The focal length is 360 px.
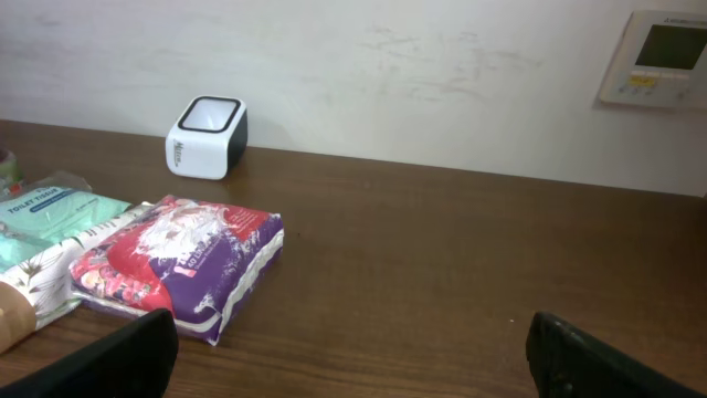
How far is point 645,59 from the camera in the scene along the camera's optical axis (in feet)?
1.70

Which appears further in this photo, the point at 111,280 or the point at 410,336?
the point at 410,336

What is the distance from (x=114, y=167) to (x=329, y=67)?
358 mm

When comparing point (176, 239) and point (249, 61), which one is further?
point (249, 61)

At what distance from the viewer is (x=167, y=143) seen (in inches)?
19.67

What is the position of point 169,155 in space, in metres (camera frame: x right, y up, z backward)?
(-0.256, 0.060, -0.506)

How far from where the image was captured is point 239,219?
0.33 m

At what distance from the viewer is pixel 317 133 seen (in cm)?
61.9

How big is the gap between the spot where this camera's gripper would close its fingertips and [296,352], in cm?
21.1

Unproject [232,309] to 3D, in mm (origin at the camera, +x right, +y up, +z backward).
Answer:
(-95, -90, -288)

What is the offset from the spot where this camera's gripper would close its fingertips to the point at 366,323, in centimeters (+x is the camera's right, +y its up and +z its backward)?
(1.4, -7.5, -21.8)

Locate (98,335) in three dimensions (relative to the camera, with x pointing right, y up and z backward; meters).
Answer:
(-0.197, -0.108, -0.278)

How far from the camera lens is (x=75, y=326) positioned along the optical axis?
28.4cm

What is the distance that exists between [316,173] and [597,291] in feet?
1.29

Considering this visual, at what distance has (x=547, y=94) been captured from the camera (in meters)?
0.56

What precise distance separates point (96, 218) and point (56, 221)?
30 mm

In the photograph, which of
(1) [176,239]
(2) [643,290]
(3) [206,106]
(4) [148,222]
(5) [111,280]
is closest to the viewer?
(5) [111,280]

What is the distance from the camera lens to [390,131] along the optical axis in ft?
1.99

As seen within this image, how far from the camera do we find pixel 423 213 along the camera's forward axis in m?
0.48

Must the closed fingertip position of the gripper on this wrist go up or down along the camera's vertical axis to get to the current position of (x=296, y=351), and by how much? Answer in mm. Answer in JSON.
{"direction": "down", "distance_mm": 87}

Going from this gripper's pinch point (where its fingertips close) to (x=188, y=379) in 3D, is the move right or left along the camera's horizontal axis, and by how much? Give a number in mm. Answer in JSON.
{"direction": "left", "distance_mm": 116}

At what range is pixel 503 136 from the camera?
593mm

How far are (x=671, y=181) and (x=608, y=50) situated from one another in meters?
0.27

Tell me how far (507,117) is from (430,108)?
12.6 centimetres

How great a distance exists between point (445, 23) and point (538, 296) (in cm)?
39.1

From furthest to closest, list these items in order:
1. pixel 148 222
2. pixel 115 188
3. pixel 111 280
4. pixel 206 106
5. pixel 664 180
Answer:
pixel 664 180
pixel 206 106
pixel 115 188
pixel 148 222
pixel 111 280

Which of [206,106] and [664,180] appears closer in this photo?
[206,106]
